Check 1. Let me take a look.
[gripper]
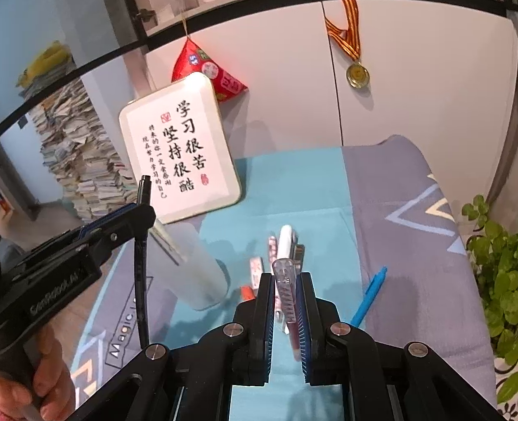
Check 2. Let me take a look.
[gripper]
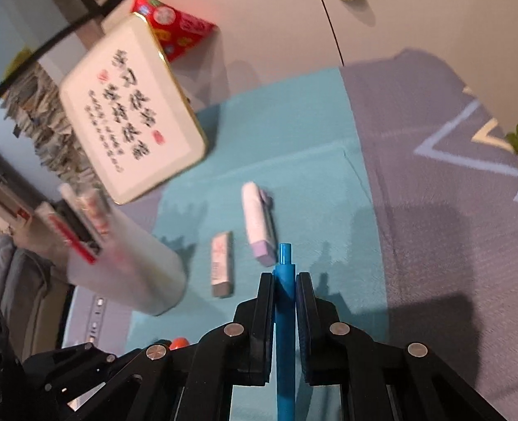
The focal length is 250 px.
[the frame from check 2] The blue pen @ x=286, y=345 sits 114 mm from the camera.
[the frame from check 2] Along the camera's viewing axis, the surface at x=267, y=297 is 99 mm out.
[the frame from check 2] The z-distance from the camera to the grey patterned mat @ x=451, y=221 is 149 mm.
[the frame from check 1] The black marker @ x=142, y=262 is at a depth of 174 mm.
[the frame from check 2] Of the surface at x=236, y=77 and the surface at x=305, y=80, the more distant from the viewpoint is the surface at x=236, y=77.
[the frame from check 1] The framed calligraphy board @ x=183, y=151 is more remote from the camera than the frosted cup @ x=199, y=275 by 147 mm.
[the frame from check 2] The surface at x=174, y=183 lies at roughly 333 mm from the camera.
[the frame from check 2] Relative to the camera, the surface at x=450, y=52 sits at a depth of 352 mm.
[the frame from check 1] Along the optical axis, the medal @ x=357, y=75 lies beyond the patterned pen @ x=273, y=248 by 160 mm.
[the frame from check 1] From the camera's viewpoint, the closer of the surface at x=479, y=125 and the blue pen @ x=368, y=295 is the blue pen @ x=368, y=295.
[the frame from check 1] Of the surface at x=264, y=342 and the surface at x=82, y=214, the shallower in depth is the surface at x=264, y=342.
